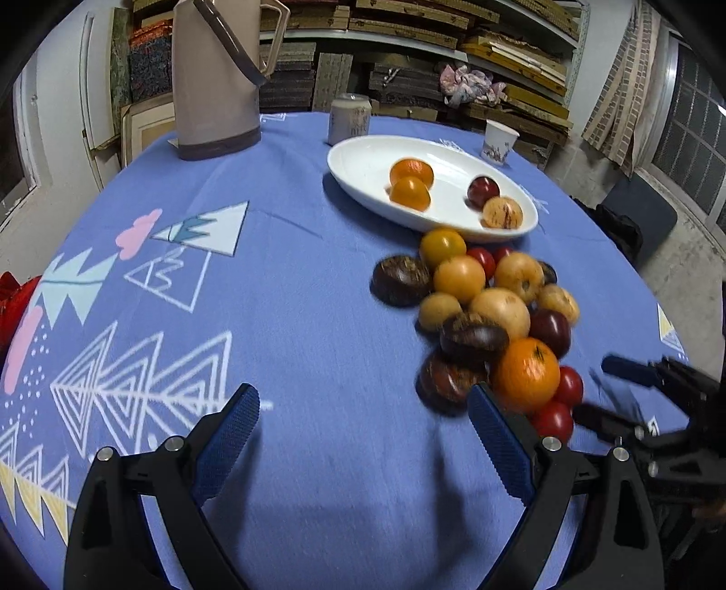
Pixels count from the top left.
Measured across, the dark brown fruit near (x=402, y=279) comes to 4.2 centimetres.
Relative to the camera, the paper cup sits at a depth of 42.8 centimetres.
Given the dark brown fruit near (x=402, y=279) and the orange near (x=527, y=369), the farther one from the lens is the dark brown fruit.
